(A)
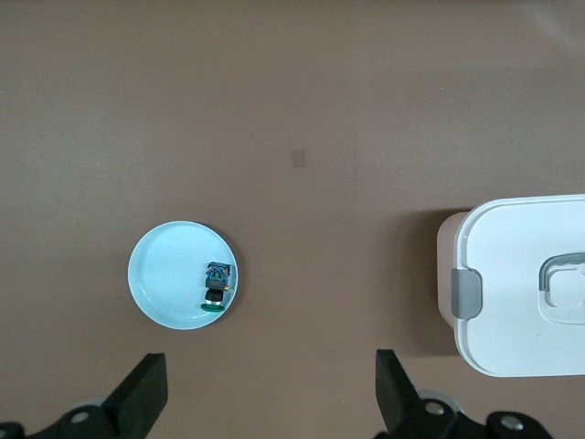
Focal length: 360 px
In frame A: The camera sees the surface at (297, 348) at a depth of 61.8 cm.
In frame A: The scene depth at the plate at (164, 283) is 60.6 cm.
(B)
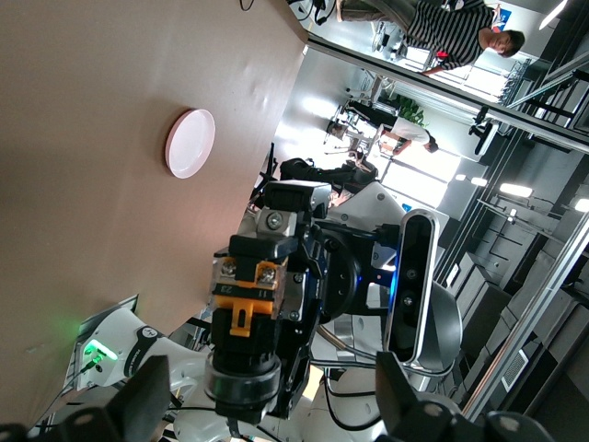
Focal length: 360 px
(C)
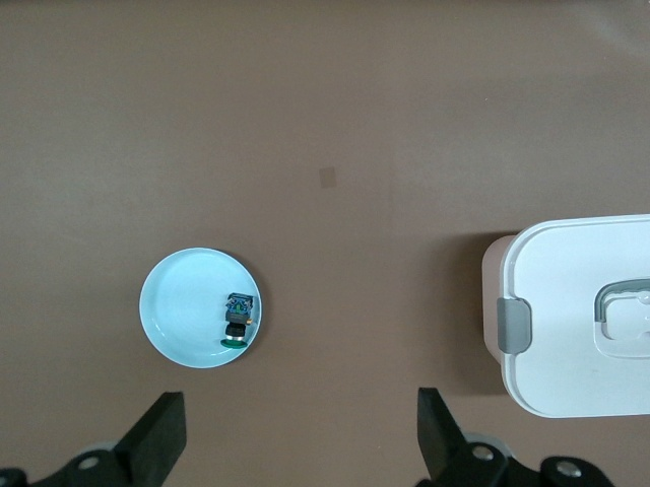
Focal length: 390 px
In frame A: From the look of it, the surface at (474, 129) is 58.7 cm from the camera.
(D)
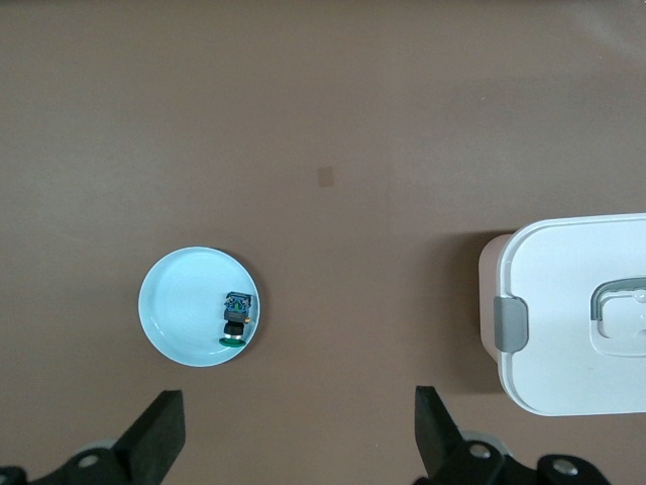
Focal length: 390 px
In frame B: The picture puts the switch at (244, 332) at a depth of 14.6 cm.
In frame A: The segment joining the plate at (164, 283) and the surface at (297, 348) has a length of 25.5 cm.
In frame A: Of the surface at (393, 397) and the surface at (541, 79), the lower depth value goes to the surface at (393, 397).
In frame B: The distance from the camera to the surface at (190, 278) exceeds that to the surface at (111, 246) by 51.1 cm.
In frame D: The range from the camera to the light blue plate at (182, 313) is 60.7 cm.
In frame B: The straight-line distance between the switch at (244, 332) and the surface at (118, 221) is 76.5 cm.
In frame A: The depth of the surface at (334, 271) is 60.7 cm.
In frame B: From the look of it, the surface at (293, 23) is 118.5 cm from the camera.
